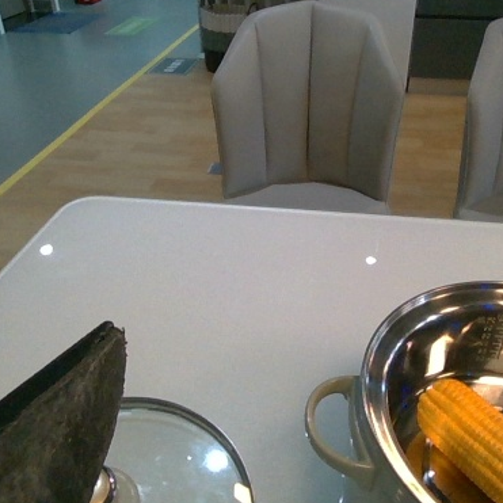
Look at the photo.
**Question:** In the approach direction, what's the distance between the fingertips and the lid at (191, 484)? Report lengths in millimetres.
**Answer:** 202 millimetres

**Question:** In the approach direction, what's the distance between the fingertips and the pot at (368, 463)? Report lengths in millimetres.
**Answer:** 135 millimetres

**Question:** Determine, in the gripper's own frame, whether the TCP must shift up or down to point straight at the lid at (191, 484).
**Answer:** down

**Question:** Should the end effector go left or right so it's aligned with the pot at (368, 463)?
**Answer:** right

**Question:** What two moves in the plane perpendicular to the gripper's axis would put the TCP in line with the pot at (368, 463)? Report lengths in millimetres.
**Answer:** 37 millimetres right, 219 millimetres down

